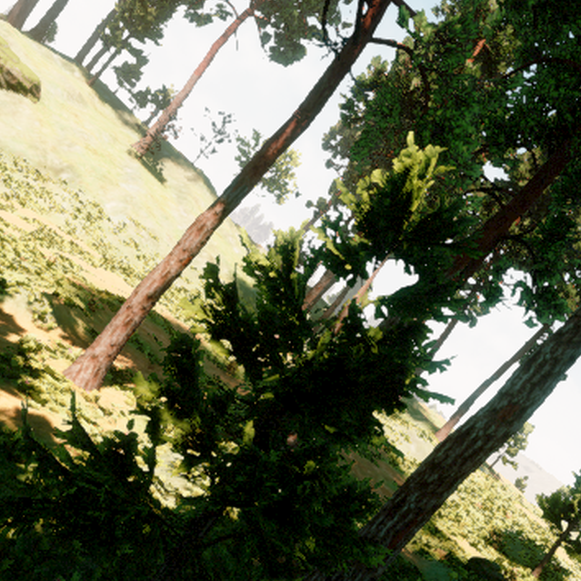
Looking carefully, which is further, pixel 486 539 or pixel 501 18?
pixel 486 539

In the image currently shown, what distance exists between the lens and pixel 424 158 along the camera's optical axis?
5.06 meters

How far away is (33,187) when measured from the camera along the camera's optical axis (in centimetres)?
3432

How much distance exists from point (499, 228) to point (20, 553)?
14.7m

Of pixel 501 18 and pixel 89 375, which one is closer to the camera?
pixel 89 375

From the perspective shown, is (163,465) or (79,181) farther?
(79,181)

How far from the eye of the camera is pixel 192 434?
5244mm

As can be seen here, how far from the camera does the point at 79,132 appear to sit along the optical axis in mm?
43887

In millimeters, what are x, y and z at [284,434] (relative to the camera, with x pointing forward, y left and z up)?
(5189, 49, -1480)

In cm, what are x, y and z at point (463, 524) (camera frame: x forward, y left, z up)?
(2207, -776, -1051)

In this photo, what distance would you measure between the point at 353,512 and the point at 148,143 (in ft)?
169

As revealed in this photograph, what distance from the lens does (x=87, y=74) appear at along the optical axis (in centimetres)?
5977

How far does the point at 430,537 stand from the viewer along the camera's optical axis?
1826 centimetres

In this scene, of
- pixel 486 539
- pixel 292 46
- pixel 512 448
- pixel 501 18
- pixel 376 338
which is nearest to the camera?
pixel 376 338

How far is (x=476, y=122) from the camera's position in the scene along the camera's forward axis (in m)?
19.8

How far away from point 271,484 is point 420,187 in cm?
296

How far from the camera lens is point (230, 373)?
23.5 metres

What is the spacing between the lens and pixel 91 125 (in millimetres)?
46825

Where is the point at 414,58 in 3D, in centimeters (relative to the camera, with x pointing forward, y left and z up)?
(1165, -266, 481)

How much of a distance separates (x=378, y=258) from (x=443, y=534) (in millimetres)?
17723

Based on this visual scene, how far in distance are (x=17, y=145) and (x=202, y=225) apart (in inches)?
1162

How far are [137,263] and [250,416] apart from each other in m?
32.4

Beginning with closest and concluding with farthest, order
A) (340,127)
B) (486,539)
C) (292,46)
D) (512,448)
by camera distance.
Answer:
(486,539), (512,448), (292,46), (340,127)
